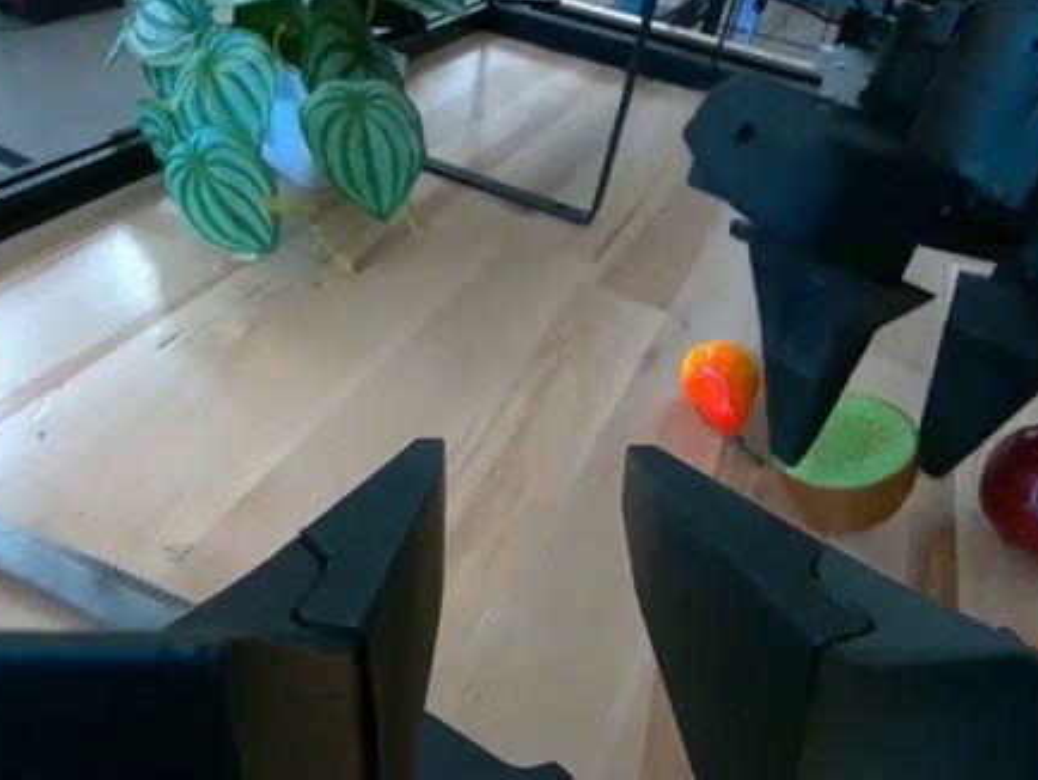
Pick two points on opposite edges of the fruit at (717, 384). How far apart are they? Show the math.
Real span ≈ 3.1 cm
Edge pixels: (702, 414), (737, 346)
Apparent span = sqrt((737 - 702)^2 + (414 - 346)^2) = 76 px
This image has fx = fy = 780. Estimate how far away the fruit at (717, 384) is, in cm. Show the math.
Distance from the camera = focal length * real span / apparent span = 780 * 3.1 / 76 = 31.8 cm
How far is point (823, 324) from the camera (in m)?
0.236
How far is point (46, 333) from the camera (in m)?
0.304
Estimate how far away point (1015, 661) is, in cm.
4.1
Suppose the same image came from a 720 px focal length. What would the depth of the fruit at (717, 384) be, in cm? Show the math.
Distance from the camera = focal length * real span / apparent span = 720 * 3.1 / 76 = 29.4 cm
